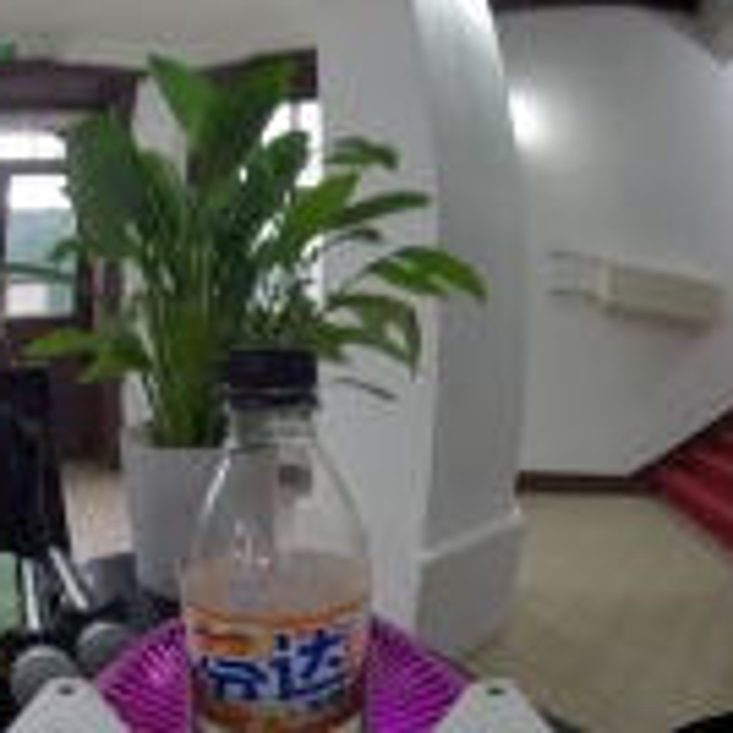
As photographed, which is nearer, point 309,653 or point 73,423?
point 309,653

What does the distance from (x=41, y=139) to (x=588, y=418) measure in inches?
190.00

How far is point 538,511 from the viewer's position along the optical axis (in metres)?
2.772

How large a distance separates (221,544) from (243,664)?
0.094 ft

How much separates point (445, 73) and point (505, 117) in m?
0.308

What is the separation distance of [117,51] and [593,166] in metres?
3.796

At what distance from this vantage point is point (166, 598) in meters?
0.444

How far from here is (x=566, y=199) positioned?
122.23 inches

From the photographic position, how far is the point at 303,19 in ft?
9.585

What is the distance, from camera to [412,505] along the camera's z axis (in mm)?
1226

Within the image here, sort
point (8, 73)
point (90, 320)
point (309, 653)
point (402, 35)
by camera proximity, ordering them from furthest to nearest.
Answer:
point (90, 320)
point (8, 73)
point (402, 35)
point (309, 653)

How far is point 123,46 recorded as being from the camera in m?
2.856

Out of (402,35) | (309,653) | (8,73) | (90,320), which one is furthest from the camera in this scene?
(90,320)

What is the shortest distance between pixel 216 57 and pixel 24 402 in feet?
12.296

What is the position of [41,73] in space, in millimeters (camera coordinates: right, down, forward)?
(-2322, -2436, 2515)

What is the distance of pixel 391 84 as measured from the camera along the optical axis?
1.232 m

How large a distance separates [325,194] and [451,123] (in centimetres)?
92.7

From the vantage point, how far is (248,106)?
417 mm

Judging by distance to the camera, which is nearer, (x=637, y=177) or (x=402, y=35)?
(x=402, y=35)

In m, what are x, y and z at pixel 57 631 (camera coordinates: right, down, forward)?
(-0.239, 0.209, 0.277)

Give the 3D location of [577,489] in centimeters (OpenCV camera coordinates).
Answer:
(158.7, 83.7, 319.5)

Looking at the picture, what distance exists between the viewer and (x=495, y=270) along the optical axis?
4.416 feet

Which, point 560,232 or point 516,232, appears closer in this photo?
point 516,232
